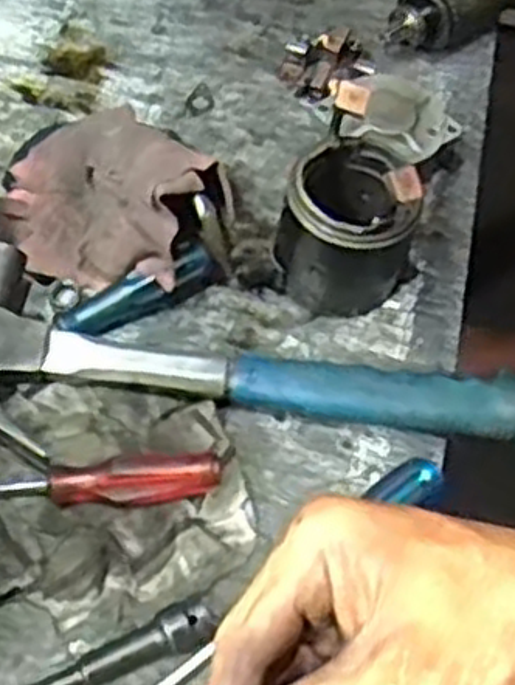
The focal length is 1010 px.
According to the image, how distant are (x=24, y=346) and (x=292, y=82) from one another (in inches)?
11.83

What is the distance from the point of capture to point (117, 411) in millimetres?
589

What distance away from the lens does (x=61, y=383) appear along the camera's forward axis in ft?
1.928

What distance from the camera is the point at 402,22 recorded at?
2.405 feet

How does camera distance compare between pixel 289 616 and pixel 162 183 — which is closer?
pixel 289 616

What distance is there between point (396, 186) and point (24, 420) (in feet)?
0.814

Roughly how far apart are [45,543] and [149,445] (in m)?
0.077

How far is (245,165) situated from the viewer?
0.702 metres

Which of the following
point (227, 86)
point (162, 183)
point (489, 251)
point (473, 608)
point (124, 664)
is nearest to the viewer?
point (473, 608)

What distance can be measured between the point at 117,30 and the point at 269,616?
1.785 ft

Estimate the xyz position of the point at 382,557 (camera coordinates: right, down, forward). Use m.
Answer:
(0.038, 0.066, 0.328)

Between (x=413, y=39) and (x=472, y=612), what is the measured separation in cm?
52.7

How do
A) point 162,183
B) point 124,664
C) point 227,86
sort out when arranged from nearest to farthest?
point 124,664, point 162,183, point 227,86

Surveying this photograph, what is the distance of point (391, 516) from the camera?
336mm

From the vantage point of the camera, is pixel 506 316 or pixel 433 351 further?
pixel 506 316

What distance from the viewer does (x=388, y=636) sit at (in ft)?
1.030

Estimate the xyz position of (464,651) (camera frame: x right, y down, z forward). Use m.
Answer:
(0.060, 0.088, 0.311)

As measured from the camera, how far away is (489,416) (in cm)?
59.7

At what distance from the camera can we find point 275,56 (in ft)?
2.502

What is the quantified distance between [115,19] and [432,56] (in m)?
0.246

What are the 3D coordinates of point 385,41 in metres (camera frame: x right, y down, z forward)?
(0.097, -0.228, 0.749)

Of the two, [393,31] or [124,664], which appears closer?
[124,664]

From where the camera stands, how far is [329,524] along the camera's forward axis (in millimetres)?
335
